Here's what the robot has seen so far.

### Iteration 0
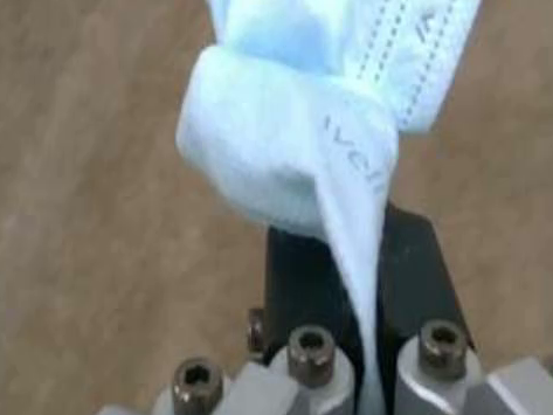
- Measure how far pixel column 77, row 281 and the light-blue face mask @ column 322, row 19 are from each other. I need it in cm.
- around 38.8 centimeters

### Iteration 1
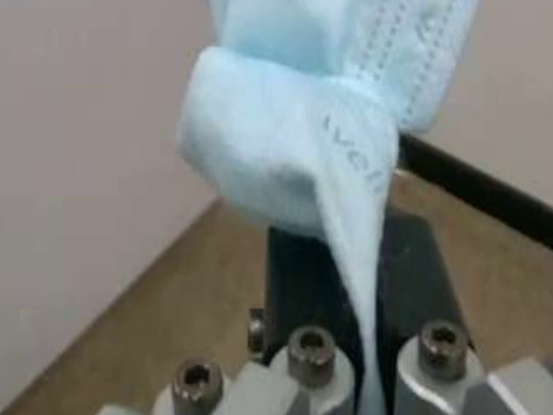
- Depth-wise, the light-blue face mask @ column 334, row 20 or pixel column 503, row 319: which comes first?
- the light-blue face mask @ column 334, row 20
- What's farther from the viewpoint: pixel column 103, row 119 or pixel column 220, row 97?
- pixel column 103, row 119
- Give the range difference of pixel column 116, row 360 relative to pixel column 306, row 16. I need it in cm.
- around 60.7 centimeters
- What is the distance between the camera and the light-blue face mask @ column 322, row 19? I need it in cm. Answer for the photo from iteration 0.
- around 11.3 centimeters

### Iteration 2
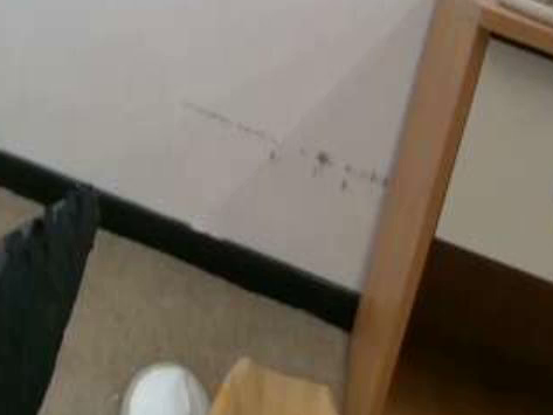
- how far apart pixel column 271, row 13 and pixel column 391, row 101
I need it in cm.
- around 19.8 centimeters
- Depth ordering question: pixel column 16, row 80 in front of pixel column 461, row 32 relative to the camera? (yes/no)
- no
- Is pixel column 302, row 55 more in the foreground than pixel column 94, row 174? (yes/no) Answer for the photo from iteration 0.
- yes
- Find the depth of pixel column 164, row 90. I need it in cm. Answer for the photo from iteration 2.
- around 88.1 centimeters
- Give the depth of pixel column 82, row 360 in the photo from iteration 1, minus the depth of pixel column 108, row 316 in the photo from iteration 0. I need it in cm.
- 27.9 centimeters
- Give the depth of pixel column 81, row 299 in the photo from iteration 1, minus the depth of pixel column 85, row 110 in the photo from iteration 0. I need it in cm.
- 17.7 centimeters
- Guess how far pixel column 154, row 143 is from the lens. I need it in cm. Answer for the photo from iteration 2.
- around 91.0 centimeters
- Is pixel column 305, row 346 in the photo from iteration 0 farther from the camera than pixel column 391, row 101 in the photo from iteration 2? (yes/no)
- no
